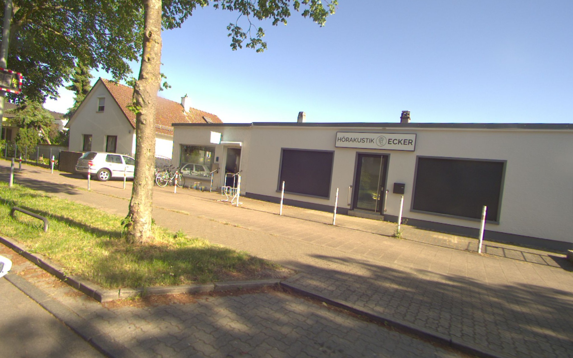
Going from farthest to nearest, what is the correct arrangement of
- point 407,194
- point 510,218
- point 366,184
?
1. point 366,184
2. point 407,194
3. point 510,218

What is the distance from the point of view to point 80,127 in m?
22.7

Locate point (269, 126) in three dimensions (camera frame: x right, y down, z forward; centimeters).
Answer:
(-82, -268, 1352)

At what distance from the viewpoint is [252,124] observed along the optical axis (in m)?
14.1

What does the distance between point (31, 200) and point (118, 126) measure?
13800 millimetres

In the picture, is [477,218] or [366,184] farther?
[366,184]

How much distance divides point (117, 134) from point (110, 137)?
1728 millimetres

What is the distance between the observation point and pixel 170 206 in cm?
951

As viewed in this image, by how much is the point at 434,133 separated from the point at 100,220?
10.2m

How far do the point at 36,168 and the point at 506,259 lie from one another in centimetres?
2444

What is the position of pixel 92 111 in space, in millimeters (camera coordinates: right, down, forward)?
(-14384, -5390, 21747)

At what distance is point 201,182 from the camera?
52.4 feet

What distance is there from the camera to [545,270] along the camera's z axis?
6.12m

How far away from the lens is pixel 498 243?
8.74m

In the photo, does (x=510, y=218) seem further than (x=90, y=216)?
Yes

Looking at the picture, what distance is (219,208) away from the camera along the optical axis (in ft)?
33.1

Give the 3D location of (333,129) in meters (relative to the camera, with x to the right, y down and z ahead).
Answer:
(1.88, -2.27, 12.05)

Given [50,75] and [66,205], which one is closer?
[66,205]

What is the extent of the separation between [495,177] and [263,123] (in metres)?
9.28

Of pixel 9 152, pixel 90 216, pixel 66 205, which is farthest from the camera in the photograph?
pixel 9 152

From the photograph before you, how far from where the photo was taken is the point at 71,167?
17554 mm

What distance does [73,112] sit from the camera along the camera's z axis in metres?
26.8

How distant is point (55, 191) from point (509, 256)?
45.6 feet
